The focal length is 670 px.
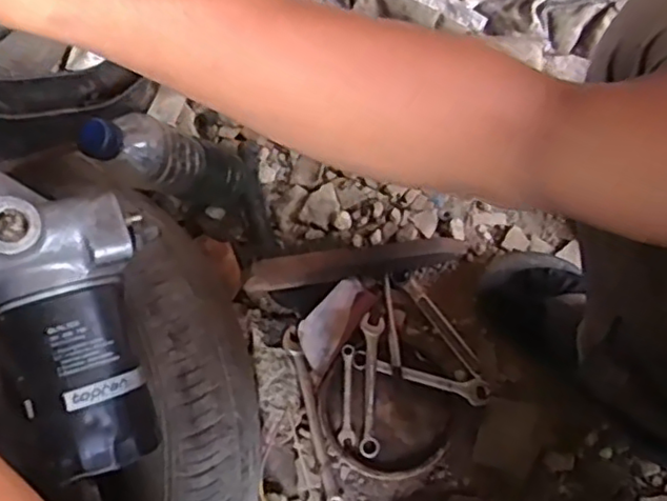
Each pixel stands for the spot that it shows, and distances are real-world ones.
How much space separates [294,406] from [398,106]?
425 mm

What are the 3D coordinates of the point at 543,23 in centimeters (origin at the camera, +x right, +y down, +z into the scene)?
(23.5, -25.4, 74.6)

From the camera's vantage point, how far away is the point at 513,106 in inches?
12.20

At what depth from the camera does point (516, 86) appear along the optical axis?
31.3cm

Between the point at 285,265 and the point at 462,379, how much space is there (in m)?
0.211

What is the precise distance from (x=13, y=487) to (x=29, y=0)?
186mm

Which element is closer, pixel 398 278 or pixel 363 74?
pixel 363 74

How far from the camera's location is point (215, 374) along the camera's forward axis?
543 mm

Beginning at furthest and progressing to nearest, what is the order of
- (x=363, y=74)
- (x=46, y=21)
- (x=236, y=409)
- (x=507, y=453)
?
(x=507, y=453), (x=236, y=409), (x=363, y=74), (x=46, y=21)

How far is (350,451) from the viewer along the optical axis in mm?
650

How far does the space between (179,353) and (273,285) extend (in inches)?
6.37

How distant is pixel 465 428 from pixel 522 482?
0.235ft

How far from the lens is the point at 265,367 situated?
0.675 m

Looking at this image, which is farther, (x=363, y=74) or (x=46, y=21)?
(x=363, y=74)

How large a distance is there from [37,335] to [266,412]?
0.307 metres

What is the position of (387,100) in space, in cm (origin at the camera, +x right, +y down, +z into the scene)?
(2.5, -6.9, 30.8)

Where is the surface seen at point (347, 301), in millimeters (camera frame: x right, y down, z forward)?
(15, 54, 707)

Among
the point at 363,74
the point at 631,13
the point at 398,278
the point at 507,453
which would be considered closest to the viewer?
the point at 363,74

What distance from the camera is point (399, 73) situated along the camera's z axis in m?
0.304

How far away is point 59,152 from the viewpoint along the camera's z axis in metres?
0.584

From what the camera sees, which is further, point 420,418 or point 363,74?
point 420,418

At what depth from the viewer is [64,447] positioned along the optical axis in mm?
387

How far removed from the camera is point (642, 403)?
55.7cm
